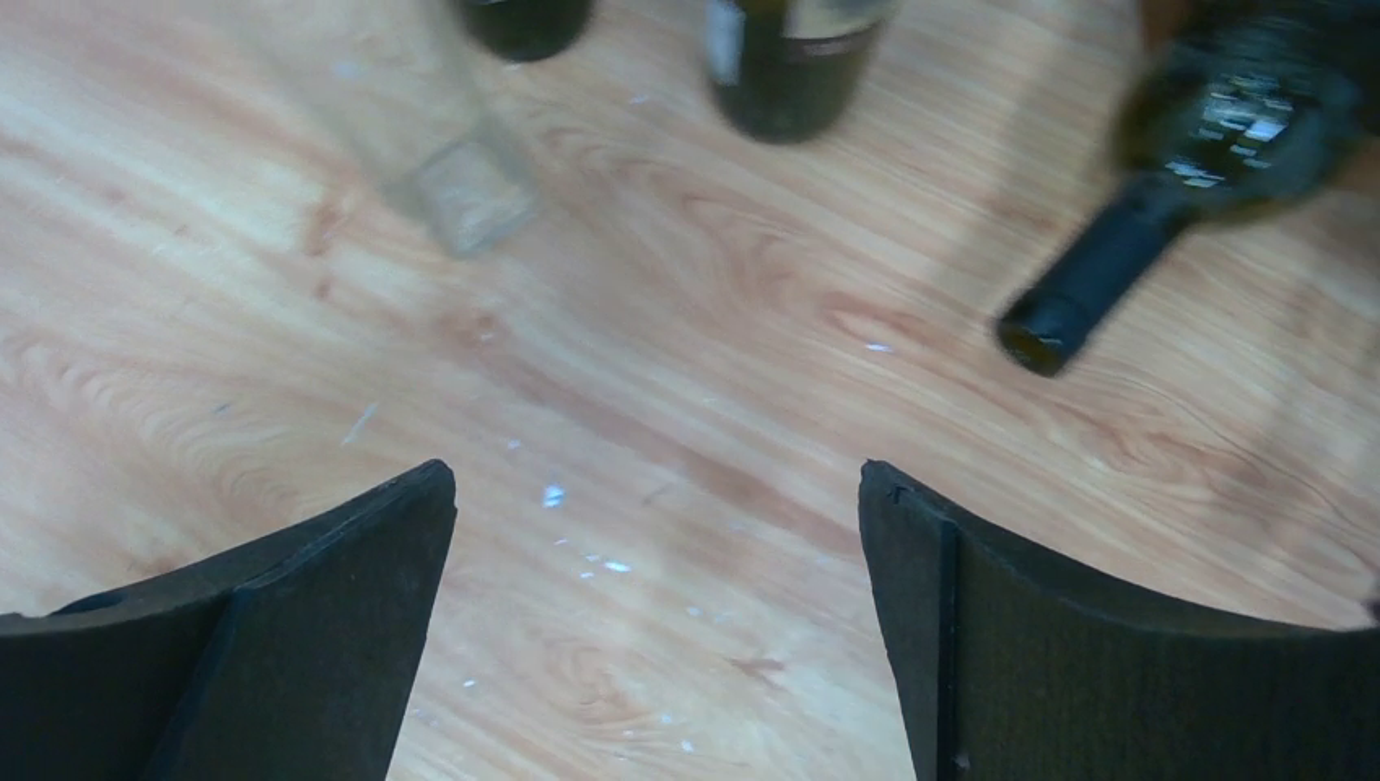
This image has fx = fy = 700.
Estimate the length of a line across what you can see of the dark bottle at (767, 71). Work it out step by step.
Real size ≈ 6.4 cm
Endpoints: (710, 71), (863, 71)
Size in pixels = 863 - 710 = 153 px
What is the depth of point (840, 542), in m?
0.30
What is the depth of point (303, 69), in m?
0.34
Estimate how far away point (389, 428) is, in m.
0.31
